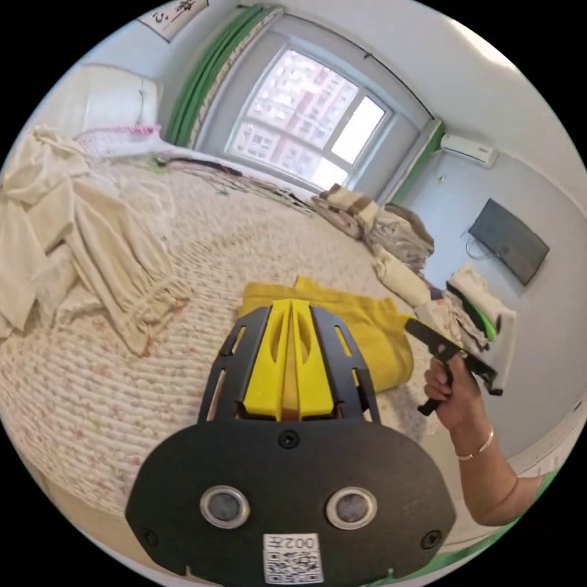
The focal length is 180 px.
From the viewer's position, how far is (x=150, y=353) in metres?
0.15

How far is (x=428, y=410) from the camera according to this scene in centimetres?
19.9

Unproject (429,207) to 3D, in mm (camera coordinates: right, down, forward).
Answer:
(2000, -1287, 2003)

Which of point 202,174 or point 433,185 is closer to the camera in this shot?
point 202,174

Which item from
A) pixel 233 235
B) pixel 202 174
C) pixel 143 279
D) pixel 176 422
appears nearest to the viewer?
pixel 176 422

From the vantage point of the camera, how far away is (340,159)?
221.7cm

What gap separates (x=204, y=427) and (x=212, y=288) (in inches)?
9.80

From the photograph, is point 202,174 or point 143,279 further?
point 202,174

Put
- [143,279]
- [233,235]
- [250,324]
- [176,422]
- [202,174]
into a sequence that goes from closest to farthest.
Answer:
[250,324], [176,422], [143,279], [233,235], [202,174]

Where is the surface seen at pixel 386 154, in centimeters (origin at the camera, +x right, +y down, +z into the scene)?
(139.7, -214.4, 202.1)

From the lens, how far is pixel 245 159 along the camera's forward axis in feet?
6.05

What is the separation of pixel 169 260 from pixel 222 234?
16.5cm

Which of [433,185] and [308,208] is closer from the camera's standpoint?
[308,208]

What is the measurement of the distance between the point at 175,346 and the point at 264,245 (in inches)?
13.13

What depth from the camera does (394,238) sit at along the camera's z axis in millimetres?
809

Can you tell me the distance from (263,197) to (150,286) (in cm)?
77.4

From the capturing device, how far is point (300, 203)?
92.0 cm

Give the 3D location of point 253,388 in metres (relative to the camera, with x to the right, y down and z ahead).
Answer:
(-0.016, 0.038, 0.065)

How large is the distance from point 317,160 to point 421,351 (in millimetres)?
2769

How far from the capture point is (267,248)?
445 millimetres

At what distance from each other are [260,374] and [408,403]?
1.097ft

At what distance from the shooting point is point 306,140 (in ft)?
6.42

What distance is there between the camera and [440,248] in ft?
6.13
